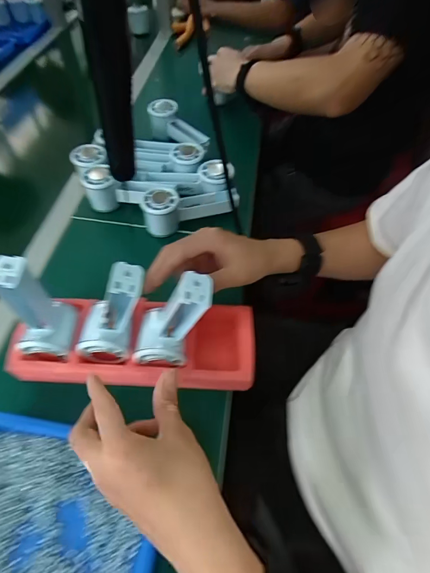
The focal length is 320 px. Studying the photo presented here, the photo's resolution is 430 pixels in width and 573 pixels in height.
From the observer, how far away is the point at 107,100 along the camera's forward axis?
32.5 cm

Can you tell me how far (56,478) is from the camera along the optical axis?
321 mm

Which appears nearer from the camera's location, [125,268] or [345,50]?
[125,268]

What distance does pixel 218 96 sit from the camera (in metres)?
0.660

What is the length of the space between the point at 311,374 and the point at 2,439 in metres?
0.378

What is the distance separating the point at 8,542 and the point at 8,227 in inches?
54.93

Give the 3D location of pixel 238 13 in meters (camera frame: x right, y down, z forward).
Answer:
(0.069, -0.816, 0.950)

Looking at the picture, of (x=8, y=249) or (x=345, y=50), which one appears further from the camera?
(x=8, y=249)

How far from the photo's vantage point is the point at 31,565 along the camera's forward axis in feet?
0.943

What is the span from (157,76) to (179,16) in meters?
0.492

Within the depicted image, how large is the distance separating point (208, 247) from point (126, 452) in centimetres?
20.9

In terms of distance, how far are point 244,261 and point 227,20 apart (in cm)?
98.1

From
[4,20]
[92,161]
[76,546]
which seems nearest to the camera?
[76,546]

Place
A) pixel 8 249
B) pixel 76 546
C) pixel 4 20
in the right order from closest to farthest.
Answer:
1. pixel 76 546
2. pixel 4 20
3. pixel 8 249

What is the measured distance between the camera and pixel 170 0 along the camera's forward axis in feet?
3.306

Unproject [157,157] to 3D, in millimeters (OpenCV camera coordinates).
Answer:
(-103, -230, 563)

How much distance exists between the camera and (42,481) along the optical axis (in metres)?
0.319

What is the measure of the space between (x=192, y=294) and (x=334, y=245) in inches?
8.90

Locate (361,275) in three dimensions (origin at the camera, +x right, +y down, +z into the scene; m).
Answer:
(0.203, -0.015, 0.455)

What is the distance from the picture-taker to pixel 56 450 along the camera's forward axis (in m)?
0.329

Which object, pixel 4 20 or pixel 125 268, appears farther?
pixel 4 20

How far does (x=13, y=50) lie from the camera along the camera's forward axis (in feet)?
3.042

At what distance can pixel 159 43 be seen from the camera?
36.79 inches
